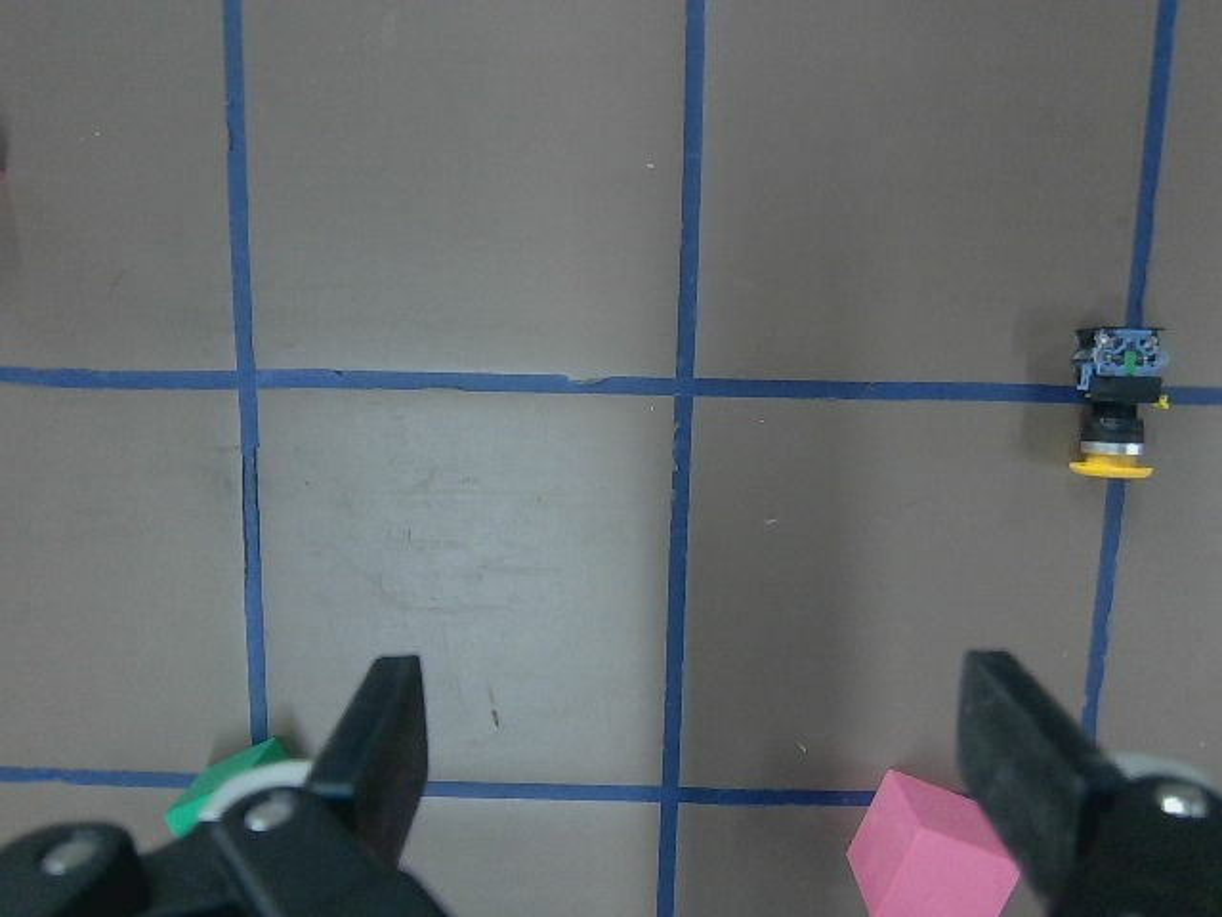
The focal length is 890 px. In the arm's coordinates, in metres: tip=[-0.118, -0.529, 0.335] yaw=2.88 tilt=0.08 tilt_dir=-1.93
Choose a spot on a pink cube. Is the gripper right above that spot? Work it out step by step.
Pink cube: at (927, 854)
Where the gripper would land: (657, 450)
Gap right in the picture ~ 0.135 m
Gap up in the picture ~ -0.201 m
Picture right, in the arm's axes = (cos(yaw), sin(yaw)) = (cos(2.88), sin(2.88)) = (-0.966, 0.259)
Picture up, in the arm's axes = (-sin(yaw), cos(yaw)) = (-0.259, -0.966)
Move = gap right * picture right + gap up * picture up = 0.135 * (-0.966, 0.259) + (-0.201) * (-0.259, -0.966) = (-0.078, 0.229) m
Target = tip + move = (-0.118, -0.529) + (-0.078, 0.229) = (-0.196, -0.300) m
Length of the move = sqrt((-0.078)**2 + 0.229**2) = 0.242 m
Lined up (within 0.02 m)? 0.242 >= 0.02, so no
